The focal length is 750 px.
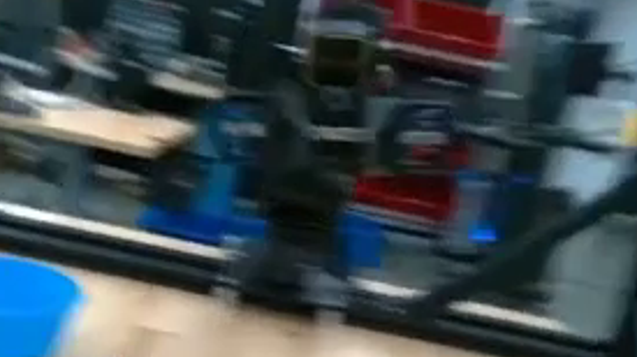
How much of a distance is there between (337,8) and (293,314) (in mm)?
302

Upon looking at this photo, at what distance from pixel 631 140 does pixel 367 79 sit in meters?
4.341

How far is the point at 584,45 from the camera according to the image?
502.1 centimetres

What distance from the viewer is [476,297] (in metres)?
0.823

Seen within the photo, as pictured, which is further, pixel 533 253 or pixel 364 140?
pixel 533 253

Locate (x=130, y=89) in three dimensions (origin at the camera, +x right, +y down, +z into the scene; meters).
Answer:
(-0.759, -0.353, 3.037)

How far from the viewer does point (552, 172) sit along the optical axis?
4.628 m

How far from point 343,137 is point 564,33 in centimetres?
481.5

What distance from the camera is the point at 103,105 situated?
3.033 m

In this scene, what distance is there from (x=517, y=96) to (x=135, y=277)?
15.618 ft

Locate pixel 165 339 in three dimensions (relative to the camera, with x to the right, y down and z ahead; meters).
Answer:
(-0.131, 0.137, 0.623)

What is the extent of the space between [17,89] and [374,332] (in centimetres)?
225.7

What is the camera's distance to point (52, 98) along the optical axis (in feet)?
8.935

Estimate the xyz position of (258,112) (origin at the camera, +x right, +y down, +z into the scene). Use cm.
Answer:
(-4.9, -5.1, 60.1)

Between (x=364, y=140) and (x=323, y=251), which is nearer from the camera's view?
(x=364, y=140)

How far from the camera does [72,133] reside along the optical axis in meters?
2.312

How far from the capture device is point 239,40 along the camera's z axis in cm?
503.8

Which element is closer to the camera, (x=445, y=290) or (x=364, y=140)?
(x=364, y=140)

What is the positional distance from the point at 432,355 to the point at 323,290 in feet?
0.423

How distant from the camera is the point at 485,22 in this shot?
524.4 cm

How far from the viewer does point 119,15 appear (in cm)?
486.5
